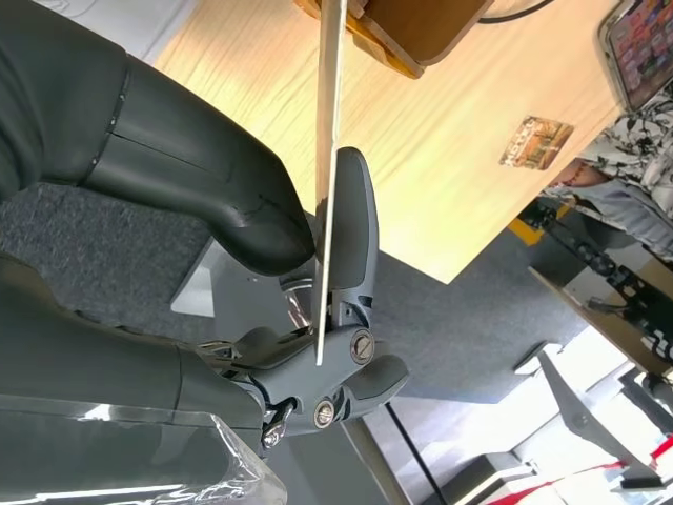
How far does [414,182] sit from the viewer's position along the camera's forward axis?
43.2cm

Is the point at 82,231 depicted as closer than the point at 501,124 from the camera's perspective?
No

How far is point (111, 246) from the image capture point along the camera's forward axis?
47.82 inches

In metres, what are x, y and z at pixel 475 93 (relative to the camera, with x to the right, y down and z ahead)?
(0.119, -0.137, 0.395)

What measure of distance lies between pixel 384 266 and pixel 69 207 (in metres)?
1.19

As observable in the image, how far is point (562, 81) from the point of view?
0.44 metres

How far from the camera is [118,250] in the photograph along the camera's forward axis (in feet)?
4.05

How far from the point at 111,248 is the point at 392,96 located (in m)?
1.10

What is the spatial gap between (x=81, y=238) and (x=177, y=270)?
11.80 inches

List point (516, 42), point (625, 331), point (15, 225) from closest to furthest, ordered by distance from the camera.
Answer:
point (516, 42), point (15, 225), point (625, 331)

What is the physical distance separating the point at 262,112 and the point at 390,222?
0.19 meters

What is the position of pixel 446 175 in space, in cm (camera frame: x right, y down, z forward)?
(10.6, -7.5, 44.7)

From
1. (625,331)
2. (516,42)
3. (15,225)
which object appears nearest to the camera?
(516,42)

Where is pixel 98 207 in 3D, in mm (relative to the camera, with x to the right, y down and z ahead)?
(-607, -114, 1122)

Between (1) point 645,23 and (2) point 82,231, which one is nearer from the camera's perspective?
(1) point 645,23

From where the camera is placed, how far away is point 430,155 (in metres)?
0.42

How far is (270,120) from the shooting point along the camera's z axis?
1.056 feet

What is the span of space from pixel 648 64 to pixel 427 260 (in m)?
0.29

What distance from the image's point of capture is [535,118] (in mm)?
457

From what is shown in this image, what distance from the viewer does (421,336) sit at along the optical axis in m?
2.53

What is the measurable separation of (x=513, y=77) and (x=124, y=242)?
1114mm

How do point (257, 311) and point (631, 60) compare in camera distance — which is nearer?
point (631, 60)

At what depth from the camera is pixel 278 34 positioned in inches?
11.22
